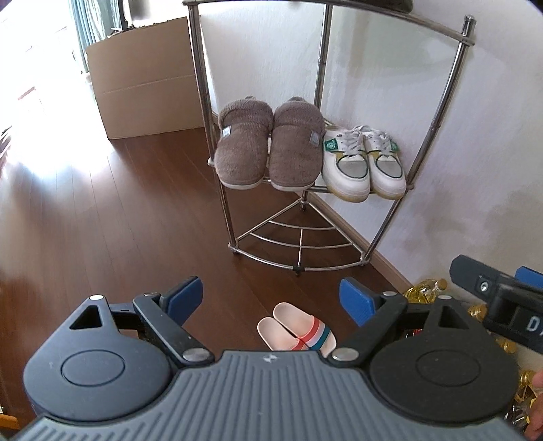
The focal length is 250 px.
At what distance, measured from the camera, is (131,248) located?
947mm

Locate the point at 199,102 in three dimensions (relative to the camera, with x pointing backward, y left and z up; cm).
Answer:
(-134.0, 43.6, 70.9)

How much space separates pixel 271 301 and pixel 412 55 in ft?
2.669

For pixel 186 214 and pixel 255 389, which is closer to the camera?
pixel 255 389

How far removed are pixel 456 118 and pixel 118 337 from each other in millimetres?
566

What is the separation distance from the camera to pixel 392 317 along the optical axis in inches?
3.08

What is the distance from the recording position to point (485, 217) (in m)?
0.413

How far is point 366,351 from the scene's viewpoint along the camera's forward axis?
6.1 centimetres

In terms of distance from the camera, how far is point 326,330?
29.33 inches

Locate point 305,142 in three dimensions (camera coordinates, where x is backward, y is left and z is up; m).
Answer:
(-0.500, -0.067, 0.163)

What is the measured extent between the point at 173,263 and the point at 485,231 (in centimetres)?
99.5

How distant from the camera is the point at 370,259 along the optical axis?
0.906 meters

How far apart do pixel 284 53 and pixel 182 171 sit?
770 millimetres

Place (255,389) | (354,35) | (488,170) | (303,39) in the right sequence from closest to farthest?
1. (255,389)
2. (488,170)
3. (354,35)
4. (303,39)

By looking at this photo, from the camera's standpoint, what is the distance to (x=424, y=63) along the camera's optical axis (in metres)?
0.368

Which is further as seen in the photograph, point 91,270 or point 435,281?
point 91,270

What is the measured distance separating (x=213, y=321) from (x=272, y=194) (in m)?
0.585

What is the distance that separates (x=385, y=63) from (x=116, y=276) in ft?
3.701

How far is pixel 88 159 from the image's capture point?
130.8cm

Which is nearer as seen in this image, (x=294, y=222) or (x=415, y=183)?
(x=415, y=183)

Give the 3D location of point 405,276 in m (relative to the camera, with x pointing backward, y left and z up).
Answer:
(-0.768, -0.447, -0.181)

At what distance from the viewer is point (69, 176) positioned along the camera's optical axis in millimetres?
1227

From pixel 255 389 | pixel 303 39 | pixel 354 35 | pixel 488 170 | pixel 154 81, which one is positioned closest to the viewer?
pixel 255 389
